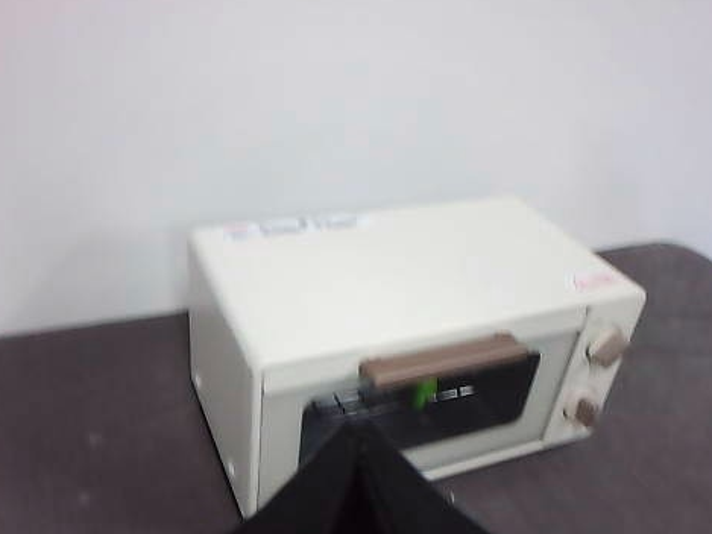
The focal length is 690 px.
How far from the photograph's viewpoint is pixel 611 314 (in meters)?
0.602

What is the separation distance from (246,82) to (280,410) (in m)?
0.393

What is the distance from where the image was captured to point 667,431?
75.8cm

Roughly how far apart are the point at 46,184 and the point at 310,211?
30.1 centimetres

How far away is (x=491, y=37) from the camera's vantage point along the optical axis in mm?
844

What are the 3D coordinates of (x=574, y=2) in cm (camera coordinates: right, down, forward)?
(26.7, -32.3, 86.7)

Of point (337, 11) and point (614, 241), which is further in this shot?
point (614, 241)

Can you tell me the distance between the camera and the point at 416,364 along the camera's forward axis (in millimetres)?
511

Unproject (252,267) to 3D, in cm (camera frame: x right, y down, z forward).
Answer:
(-8.7, 0.1, 58.0)

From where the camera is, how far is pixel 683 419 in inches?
30.73

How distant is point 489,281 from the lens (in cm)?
59.9

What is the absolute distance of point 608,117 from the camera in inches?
38.96

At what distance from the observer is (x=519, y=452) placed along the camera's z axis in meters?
0.668

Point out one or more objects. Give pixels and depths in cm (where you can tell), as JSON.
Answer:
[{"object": "eggplant", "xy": [425, 390]}, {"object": "oven", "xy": [412, 336], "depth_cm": 51.5}]

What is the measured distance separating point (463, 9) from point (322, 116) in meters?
0.202

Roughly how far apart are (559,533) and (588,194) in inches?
23.15

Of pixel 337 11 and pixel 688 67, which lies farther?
pixel 688 67

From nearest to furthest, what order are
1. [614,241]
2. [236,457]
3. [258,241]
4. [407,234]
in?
[236,457]
[258,241]
[407,234]
[614,241]
